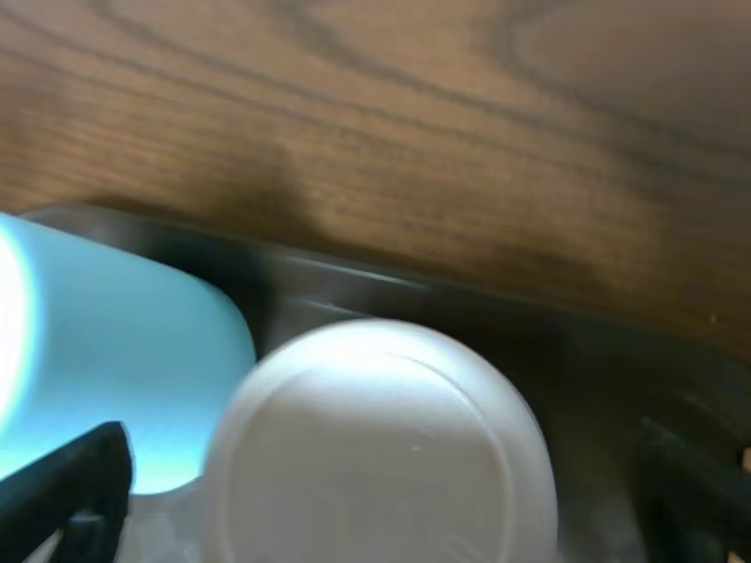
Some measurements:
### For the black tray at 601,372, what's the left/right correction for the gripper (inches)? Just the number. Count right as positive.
2.7

